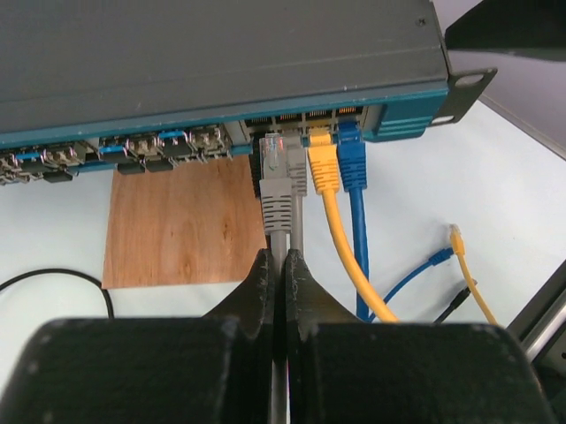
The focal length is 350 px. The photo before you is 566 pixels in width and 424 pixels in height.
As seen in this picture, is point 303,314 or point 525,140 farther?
point 525,140

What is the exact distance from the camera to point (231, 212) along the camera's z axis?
454 millimetres

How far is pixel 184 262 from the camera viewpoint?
1.442ft

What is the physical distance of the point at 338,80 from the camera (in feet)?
0.484

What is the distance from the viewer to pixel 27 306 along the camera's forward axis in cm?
44.9

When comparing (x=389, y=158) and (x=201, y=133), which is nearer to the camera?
(x=201, y=133)

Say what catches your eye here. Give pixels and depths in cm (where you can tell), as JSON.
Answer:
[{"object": "grey plug", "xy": [276, 177], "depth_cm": 14.3}, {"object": "grey cable", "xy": [279, 240]}, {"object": "yellow plug", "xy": [323, 163], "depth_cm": 16.2}]

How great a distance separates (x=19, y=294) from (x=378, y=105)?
51.8cm

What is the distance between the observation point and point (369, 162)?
1.504 ft

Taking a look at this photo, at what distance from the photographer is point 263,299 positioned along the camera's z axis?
9.0cm

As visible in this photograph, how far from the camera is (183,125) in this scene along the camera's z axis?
153 millimetres

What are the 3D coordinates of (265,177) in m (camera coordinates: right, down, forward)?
(-0.008, -0.016, 0.143)

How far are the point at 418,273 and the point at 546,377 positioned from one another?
0.168 m

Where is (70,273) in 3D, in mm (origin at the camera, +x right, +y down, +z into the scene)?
(-286, 78, 454)

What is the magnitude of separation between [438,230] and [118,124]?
0.387 metres

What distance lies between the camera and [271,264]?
12.2 cm

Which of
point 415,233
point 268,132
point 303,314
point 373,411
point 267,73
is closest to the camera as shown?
point 373,411

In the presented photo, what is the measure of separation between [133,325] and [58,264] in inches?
20.46
